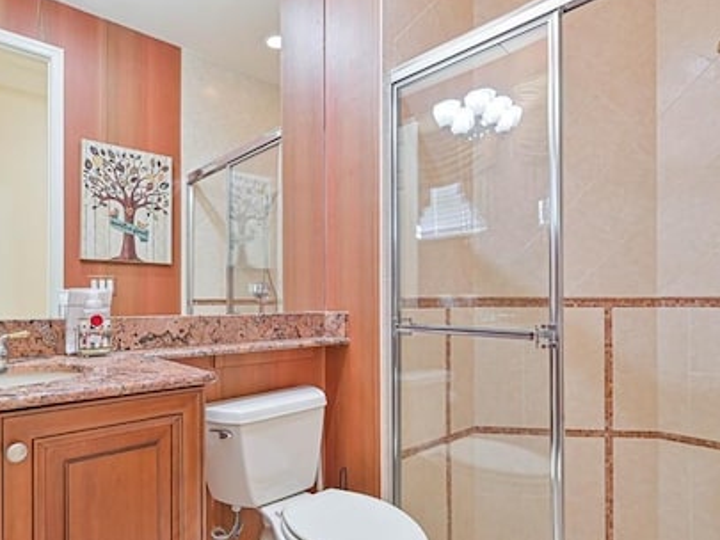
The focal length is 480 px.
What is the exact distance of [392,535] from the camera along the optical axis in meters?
1.21

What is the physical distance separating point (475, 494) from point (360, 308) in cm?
77

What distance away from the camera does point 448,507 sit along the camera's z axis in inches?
67.6

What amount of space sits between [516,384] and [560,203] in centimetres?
58

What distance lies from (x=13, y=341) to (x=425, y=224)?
136 cm

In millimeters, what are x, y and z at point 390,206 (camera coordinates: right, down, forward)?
(94, -219, 1765)

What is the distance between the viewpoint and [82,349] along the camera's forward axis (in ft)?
3.86

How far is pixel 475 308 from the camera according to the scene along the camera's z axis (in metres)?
1.72

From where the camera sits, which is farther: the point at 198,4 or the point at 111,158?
the point at 198,4

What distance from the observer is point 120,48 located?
1.44m

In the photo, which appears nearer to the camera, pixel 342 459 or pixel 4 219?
pixel 4 219

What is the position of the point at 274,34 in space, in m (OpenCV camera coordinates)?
(-0.33, -0.88, 1.84)

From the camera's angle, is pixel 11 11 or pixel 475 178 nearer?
pixel 11 11

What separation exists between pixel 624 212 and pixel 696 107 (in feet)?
1.44

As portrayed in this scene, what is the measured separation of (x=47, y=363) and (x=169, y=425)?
43 cm

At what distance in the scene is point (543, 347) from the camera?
147cm

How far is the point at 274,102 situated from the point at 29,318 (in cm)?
115

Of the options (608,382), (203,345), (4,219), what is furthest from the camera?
(608,382)

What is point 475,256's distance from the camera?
5.82 ft

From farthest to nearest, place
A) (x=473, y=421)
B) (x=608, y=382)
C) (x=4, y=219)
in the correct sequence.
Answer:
(x=608, y=382) > (x=473, y=421) > (x=4, y=219)

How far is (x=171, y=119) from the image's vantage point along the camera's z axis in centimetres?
153

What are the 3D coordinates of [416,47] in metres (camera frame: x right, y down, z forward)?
(0.19, -0.83, 1.91)

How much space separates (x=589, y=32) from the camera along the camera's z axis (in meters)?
2.13
